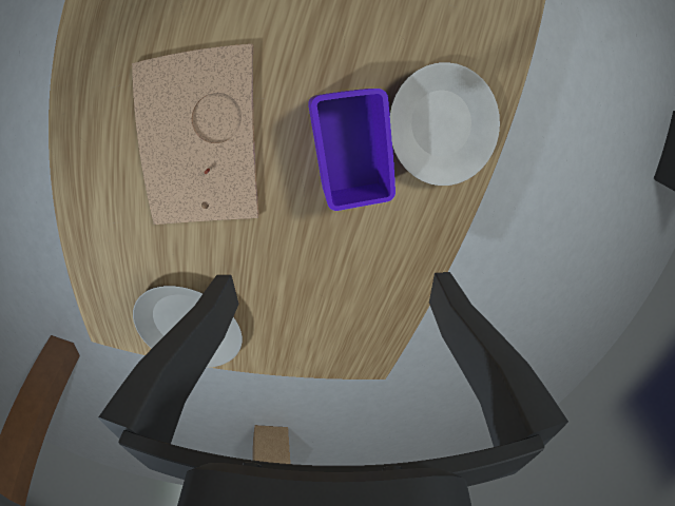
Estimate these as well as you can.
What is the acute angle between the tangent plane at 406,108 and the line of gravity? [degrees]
60
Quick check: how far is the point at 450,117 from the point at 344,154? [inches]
5
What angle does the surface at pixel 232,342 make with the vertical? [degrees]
57
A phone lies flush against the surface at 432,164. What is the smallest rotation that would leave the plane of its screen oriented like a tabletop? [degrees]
30
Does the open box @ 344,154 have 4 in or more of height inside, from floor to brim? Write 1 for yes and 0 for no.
0
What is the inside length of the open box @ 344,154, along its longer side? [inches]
4
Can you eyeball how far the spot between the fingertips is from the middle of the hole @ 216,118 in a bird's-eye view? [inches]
5
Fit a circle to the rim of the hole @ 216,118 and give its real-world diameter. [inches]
2
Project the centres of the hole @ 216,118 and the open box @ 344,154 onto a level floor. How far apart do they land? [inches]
6
